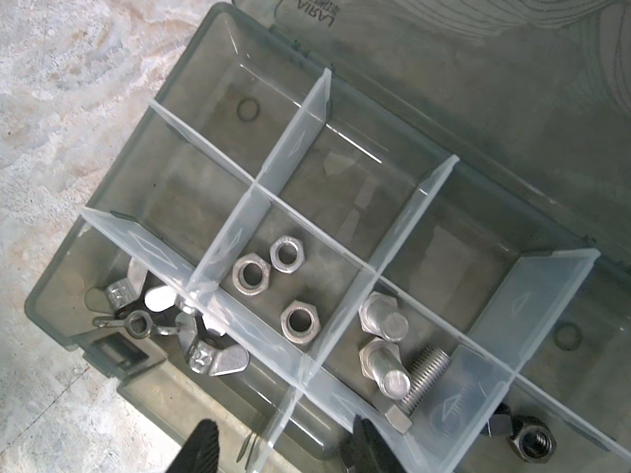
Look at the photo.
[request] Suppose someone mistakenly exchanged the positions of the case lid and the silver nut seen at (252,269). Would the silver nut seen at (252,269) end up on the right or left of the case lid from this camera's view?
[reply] right
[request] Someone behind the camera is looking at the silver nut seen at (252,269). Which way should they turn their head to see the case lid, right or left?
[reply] right
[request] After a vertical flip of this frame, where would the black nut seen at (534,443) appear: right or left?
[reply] right
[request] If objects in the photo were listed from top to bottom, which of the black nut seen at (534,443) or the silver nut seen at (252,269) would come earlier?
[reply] the silver nut
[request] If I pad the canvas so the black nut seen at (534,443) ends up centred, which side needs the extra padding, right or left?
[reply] right
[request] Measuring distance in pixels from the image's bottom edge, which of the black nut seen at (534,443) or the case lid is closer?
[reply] the black nut
